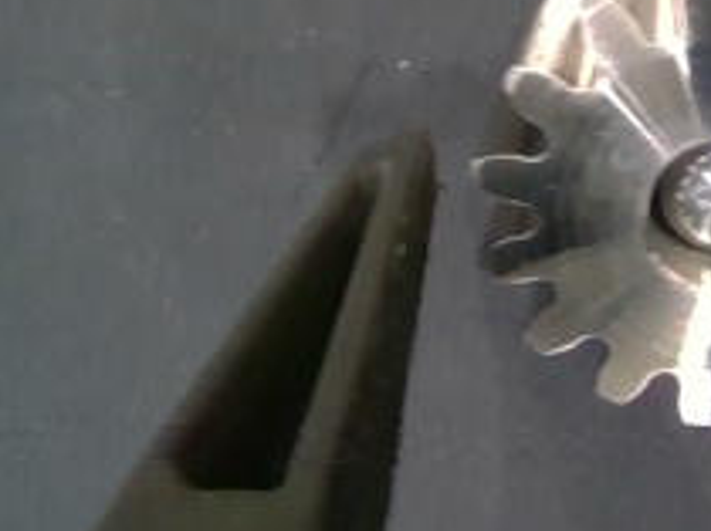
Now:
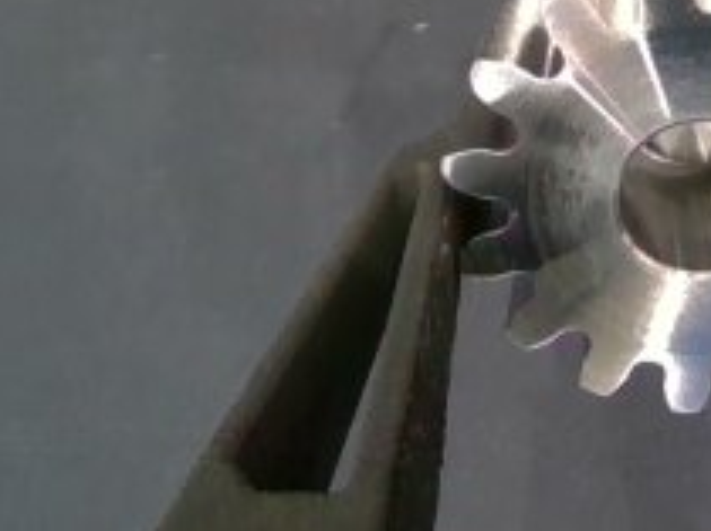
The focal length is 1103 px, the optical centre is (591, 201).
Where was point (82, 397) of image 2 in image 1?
[44, 458]
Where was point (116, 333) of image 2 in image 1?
[78, 392]
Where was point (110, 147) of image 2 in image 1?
[63, 193]
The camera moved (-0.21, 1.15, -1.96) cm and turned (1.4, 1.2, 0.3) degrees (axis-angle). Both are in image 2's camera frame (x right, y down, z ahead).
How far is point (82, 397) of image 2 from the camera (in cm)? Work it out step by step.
In image 1: (44, 458)
Lens distortion: small
With the camera's turn undone = (44, 458) rotated by (-1.4, -1.2, -0.3) degrees = (13, 492)
Shift in y = 492 − 397 = 95 px
Pixels from centre = 492 − 201 = 291 px
Depth = (focal length × move down − pixels from centre × move ahead) ÷ shift = (1103 × 1.15 − 291 × (-1.96)) ÷ 95 = (1268.45 − (-570.36)) ÷ 95 = 1838.81 ÷ 95 = 19.4 cm
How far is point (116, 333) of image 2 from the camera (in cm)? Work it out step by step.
In image 1: (78, 392)
Lens distortion: small
With the camera's turn undone = (78, 392) rotated by (-1.4, -1.2, -0.3) degrees = (48, 425)
Shift in y = 425 − 333 = 92 px
Pixels from centre = 425 − 201 = 224 px
Depth = (focal length × move down − pixels from centre × move ahead) ÷ shift = (1103 × 1.15 − 224 × (-1.96)) ÷ 92 = (1268.45 − (-439.04)) ÷ 92 = 1707.49 ÷ 92 = 18.6 cm
